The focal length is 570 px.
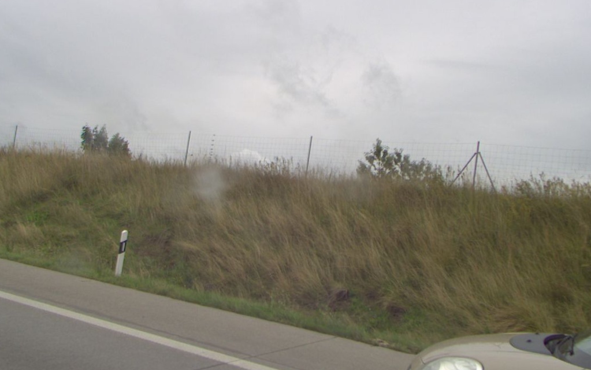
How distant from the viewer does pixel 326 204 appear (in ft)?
53.2

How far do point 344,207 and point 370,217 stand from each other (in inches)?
45.4

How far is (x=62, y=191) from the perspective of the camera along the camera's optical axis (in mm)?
20825

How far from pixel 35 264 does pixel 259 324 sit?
621cm

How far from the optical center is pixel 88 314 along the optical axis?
7597 millimetres

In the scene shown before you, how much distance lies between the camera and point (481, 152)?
16.1 meters

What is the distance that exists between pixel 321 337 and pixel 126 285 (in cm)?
447

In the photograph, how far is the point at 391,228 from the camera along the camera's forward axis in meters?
14.7

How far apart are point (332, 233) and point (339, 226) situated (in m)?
0.28

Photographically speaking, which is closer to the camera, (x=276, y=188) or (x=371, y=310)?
(x=371, y=310)

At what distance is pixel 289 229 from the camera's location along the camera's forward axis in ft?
50.5

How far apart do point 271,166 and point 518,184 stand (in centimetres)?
753

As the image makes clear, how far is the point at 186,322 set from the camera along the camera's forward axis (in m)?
8.12

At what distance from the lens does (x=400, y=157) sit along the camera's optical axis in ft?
82.8

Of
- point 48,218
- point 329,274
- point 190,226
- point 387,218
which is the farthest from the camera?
point 48,218

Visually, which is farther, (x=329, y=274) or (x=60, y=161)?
(x=60, y=161)

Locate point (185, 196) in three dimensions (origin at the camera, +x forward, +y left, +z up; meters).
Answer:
(18.05, 3.53, -0.35)

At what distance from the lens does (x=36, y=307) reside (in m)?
7.56

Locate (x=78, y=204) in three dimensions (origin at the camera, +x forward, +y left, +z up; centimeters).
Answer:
(1968, 764, -66)

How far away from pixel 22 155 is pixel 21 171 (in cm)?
184

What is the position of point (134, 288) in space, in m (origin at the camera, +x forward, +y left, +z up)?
(10.78, 3.12, -1.91)

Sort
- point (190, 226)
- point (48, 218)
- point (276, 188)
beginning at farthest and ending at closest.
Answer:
point (48, 218), point (276, 188), point (190, 226)

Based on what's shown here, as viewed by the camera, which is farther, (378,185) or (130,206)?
(130,206)
